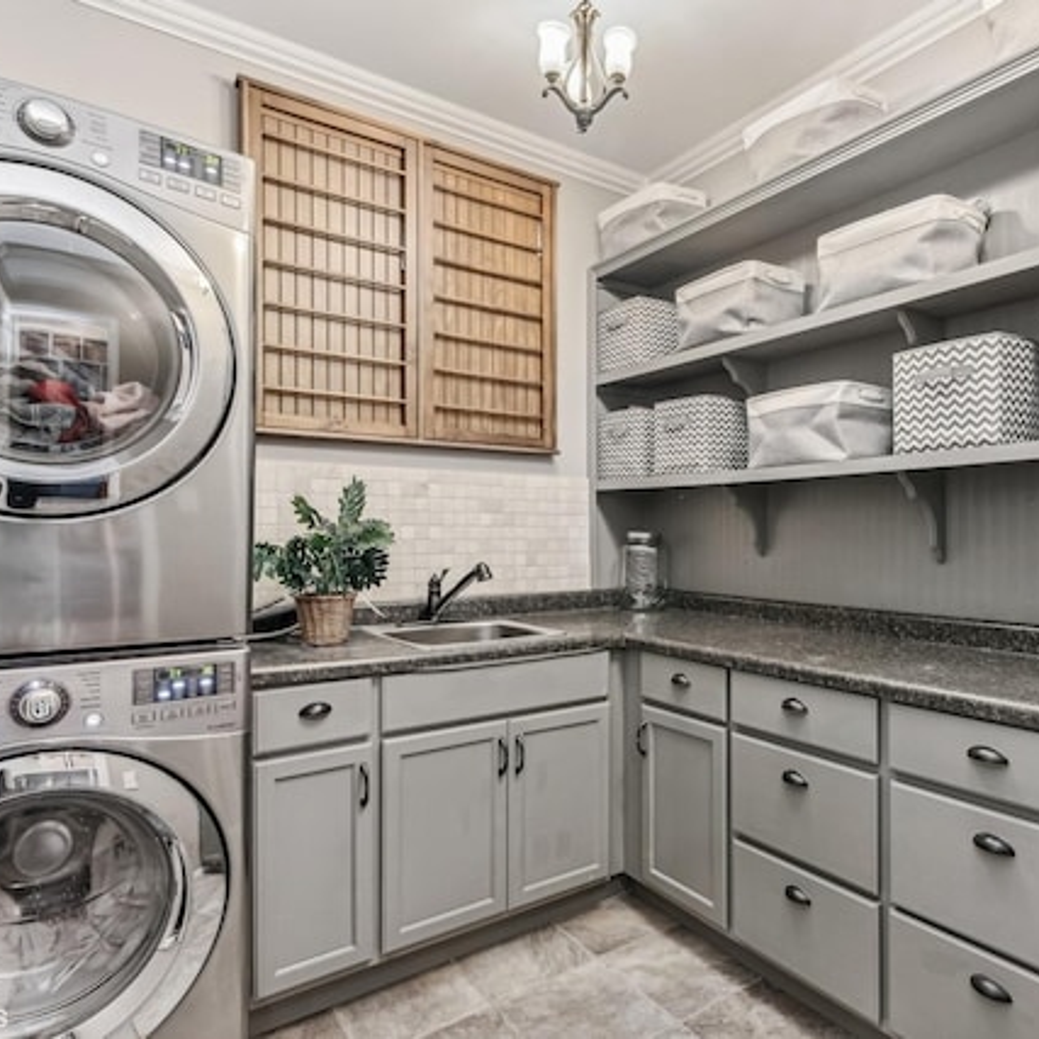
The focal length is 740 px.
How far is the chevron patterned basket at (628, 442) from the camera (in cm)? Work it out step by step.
Opposite edges: (625, 408), (625, 478)
Actual span ≈ 28.0 cm
Span in pixels = 478 - 408 = 70 px
Depth = focal length × actual span / span in pixels = 740 × 28.0 / 70 = 296.0 cm
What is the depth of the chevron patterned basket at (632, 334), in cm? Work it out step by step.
Opposite edges: (596, 332), (678, 332)
Actual span ≈ 32.1 cm
Span in pixels = 678 - 596 = 82 px
Depth = focal length × actual span / span in pixels = 740 × 32.1 / 82 = 289.7 cm
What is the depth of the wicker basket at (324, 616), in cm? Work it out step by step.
Opposite edges: (296, 613), (353, 613)
Actual span ≈ 16.1 cm
Span in pixels = 353 - 296 = 57 px
Depth = focal length × actual span / span in pixels = 740 × 16.1 / 57 = 209.0 cm
